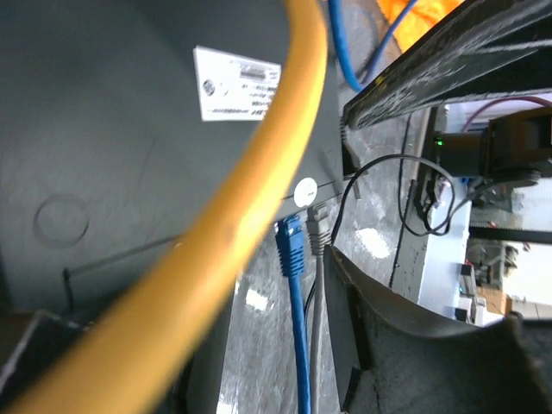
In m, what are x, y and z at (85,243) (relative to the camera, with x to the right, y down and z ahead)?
(-0.045, 0.008, 0.077)

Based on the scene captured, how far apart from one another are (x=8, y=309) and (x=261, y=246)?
117 millimetres

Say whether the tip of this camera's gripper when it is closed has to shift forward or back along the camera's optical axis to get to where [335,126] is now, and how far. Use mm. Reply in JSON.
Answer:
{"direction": "forward", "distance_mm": 32}

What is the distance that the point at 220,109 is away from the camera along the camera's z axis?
111 mm

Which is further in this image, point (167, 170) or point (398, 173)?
point (398, 173)

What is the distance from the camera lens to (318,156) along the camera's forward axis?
167 millimetres

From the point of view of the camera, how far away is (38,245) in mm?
69

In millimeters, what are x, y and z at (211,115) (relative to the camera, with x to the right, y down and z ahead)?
(-22, -30, 107)

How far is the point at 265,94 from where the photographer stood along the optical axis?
13.0 centimetres

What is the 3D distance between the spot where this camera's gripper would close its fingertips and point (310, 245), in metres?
0.049

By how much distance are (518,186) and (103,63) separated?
0.476m

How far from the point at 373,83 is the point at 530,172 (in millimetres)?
393

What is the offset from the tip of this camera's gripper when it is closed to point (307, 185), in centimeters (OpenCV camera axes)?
(1.4, -2.9, 1.0)

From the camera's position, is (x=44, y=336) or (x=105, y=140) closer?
(x=44, y=336)

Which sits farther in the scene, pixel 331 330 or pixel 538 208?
pixel 538 208

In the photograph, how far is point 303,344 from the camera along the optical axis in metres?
0.166

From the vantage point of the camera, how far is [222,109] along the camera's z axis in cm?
11.1

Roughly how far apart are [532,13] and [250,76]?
0.270 ft

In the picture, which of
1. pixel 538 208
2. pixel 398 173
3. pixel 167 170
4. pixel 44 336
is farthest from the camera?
pixel 538 208

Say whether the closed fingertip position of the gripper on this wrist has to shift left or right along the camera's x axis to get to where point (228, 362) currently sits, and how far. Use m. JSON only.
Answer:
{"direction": "left", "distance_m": 0.023}

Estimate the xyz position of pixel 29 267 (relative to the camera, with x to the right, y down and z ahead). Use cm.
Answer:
(-5.1, 1.2, 6.8)

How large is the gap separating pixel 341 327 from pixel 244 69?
9.3cm

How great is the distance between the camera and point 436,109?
0.483 meters

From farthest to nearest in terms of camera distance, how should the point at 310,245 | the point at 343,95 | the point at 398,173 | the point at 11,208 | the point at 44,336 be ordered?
1. the point at 398,173
2. the point at 343,95
3. the point at 310,245
4. the point at 11,208
5. the point at 44,336

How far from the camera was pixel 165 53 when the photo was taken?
0.092 m

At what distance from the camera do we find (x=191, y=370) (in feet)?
0.262

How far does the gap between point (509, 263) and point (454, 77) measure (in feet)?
13.431
